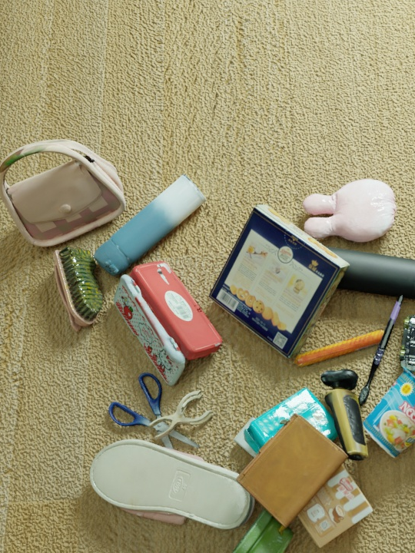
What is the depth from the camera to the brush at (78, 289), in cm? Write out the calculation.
Edge pixels: (70, 247), (86, 326)
Physical size across the view ≈ 14.3 cm
Apparent size = √((86 − 70)² + (326 − 247)²) = 81 px
Focal length ≈ 710 px
Distance from the camera = focal length × physical size ÷ apparent size = 710 × 14.3 ÷ 81 = 125.3 cm
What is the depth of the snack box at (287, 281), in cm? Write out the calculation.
Edge pixels: (304, 232), (248, 328)
Physical size across the view ≈ 18.2 cm
Apparent size = √((304 − 248)² + (328 − 232)²) = 111 px
Distance from the camera = focal length × physical size ÷ apparent size = 710 × 18.2 ÷ 111 = 116.4 cm
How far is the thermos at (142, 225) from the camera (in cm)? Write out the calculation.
Edge pixels: (102, 267), (196, 186)
Physical size across the view ≈ 22.2 cm
Apparent size = √((196 − 102)² + (267 − 186)²) = 124 px
Distance from the camera = focal length × physical size ÷ apparent size = 710 × 22.2 ÷ 124 = 127.1 cm
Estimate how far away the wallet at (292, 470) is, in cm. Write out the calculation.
Edge pixels: (322, 434), (260, 504)
Physical size across the view ≈ 13.2 cm
Apparent size = √((322 − 260)² + (504 − 434)²) = 94 px
Distance from the camera = focal length × physical size ÷ apparent size = 710 × 13.2 ÷ 94 = 99.7 cm
